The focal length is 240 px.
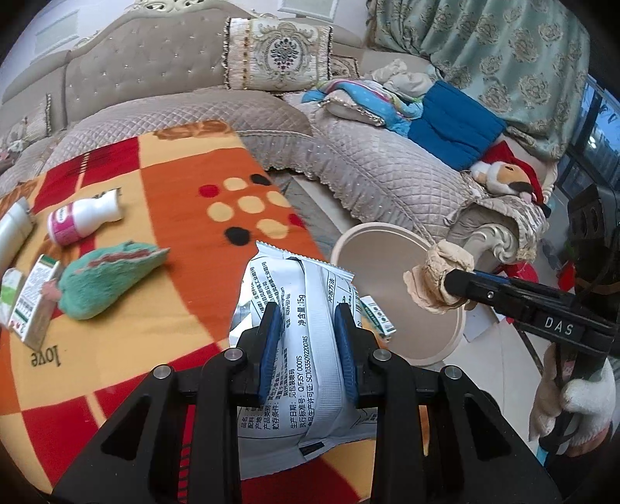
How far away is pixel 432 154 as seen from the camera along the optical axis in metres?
0.869

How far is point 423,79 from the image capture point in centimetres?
92.9

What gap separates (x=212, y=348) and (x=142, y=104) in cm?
130.1

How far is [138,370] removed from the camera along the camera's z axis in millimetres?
142

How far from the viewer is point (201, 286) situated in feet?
0.677

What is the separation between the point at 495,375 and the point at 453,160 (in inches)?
36.54

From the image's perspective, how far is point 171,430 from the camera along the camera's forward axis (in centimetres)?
4.7

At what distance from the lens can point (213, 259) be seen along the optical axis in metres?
0.228

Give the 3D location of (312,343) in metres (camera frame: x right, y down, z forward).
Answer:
(0.002, 0.038, 0.096)

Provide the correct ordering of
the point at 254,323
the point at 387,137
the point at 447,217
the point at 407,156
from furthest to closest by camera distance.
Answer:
the point at 387,137
the point at 407,156
the point at 447,217
the point at 254,323

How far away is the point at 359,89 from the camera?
2.851 ft

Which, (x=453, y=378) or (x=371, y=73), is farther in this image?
(x=371, y=73)

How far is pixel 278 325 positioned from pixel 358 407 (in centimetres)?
5.0

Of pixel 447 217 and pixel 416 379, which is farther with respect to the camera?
pixel 447 217

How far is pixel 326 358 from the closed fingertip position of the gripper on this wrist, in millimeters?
40

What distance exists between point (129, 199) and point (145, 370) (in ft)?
0.780

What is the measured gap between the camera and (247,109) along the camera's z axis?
2.994 ft

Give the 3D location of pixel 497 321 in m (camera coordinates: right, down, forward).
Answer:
(0.704, 0.251, 0.645)

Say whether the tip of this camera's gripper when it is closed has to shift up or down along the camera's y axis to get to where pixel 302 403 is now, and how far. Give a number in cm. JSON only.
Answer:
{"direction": "down", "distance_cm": 2.5}

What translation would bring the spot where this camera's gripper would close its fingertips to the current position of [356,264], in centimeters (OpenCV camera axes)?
(10.2, -1.2, 35.2)

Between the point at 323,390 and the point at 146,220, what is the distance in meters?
0.276

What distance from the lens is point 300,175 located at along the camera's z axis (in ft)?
4.109

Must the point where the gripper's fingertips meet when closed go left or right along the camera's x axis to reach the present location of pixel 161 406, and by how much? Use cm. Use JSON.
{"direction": "left", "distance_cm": 4.2}

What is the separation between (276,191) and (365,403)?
0.981 ft

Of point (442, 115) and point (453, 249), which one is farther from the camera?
point (442, 115)

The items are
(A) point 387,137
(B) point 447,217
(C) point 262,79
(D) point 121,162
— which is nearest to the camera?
(D) point 121,162

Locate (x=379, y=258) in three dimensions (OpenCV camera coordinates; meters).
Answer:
(0.149, 0.011, 0.478)
